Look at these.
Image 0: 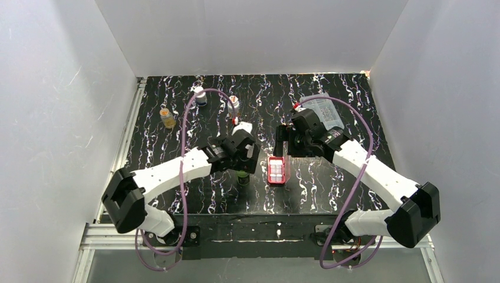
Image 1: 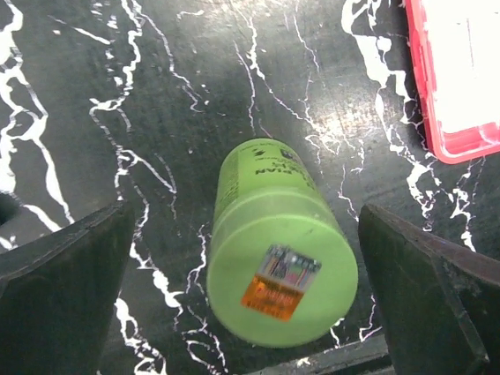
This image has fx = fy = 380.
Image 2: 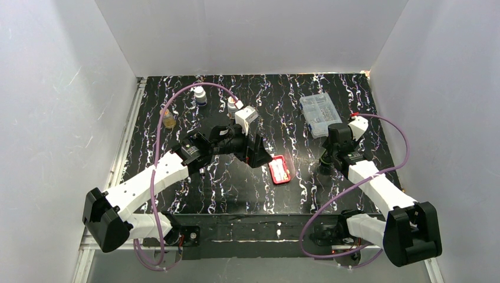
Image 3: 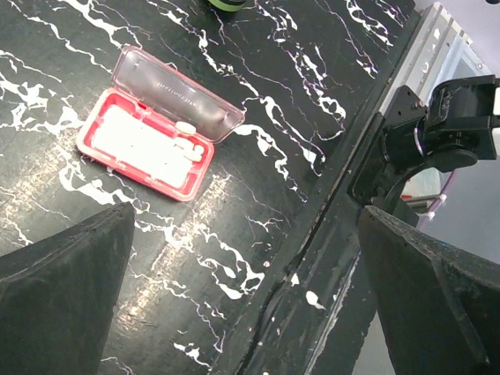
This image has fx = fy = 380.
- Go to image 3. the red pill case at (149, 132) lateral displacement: left by 9 cm
